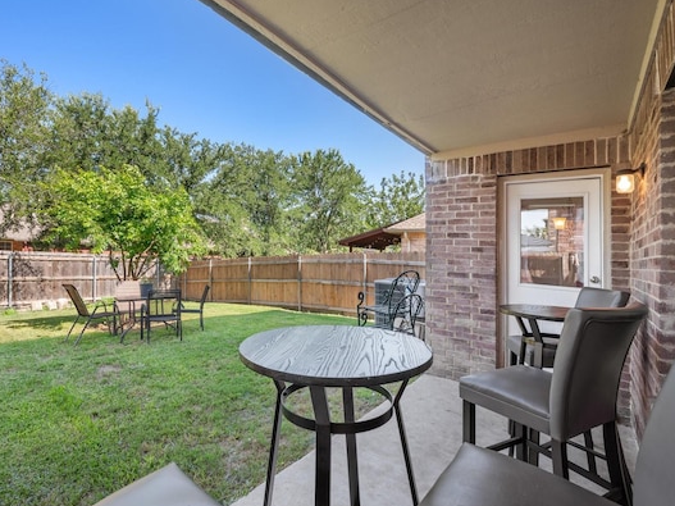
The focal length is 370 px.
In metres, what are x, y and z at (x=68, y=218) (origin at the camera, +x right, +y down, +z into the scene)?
(-5.04, -0.65, 6.75)

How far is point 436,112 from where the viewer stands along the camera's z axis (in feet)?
9.49

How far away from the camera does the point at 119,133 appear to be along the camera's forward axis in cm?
1282

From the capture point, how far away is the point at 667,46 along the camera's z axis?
1.67m

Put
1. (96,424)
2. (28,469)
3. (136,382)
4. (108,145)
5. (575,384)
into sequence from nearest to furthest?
(575,384) → (28,469) → (96,424) → (136,382) → (108,145)

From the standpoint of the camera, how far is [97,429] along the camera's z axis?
2.69 meters

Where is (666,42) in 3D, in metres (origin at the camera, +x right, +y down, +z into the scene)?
(1.49, -0.95, 1.69)

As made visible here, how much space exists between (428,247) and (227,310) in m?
6.31

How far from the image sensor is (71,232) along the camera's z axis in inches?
265

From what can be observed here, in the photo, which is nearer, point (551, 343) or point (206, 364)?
point (551, 343)

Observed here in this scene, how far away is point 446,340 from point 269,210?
15.1m

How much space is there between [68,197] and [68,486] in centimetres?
695

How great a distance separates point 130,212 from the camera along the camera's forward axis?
683 cm

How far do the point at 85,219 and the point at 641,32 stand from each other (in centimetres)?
761

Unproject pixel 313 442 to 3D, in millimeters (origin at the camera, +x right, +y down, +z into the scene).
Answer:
(-169, 1285, 2528)

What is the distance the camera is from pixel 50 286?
29.9 feet

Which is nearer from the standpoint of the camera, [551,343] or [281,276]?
[551,343]

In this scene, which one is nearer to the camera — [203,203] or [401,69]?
[401,69]

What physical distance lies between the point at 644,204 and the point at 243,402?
11.2 feet

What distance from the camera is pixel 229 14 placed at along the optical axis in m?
1.73

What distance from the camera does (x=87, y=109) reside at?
40.6ft

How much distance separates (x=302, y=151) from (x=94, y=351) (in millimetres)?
15788

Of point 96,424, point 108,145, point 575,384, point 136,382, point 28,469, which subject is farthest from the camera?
point 108,145
